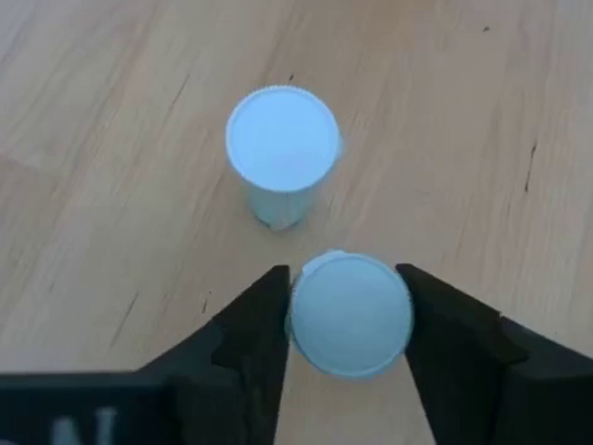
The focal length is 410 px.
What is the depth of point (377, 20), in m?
0.171
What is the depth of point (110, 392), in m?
0.034
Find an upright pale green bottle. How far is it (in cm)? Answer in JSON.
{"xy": [349, 314], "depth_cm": 8.6}
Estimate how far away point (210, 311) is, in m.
0.144
